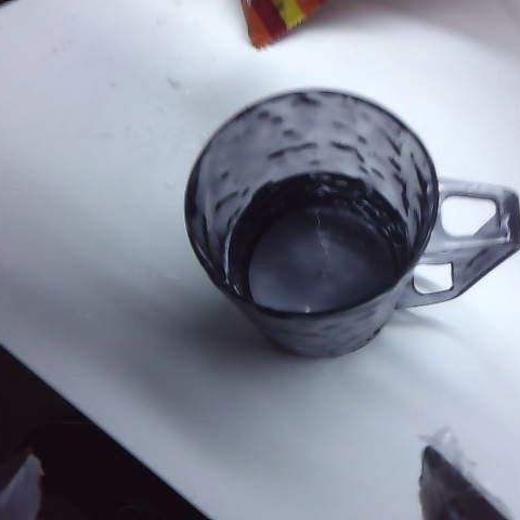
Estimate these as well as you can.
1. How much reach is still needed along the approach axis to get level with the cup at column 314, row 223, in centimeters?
15.1cm.
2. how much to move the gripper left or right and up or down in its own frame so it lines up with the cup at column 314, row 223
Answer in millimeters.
24mm right; 29mm down.
